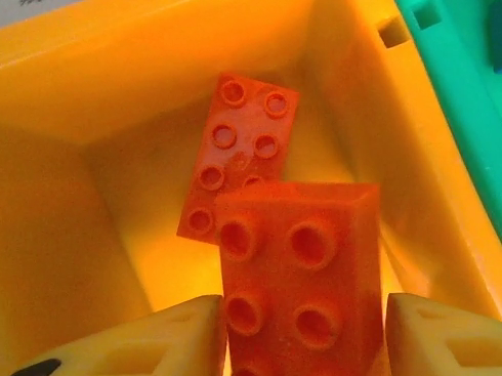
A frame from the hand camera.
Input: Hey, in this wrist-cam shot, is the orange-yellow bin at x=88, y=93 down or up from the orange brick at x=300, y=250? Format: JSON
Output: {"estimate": "up"}
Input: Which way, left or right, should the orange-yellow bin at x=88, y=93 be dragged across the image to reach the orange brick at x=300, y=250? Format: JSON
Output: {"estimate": "right"}
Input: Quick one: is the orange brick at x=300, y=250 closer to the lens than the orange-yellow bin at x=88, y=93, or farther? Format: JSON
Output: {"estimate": "closer"}
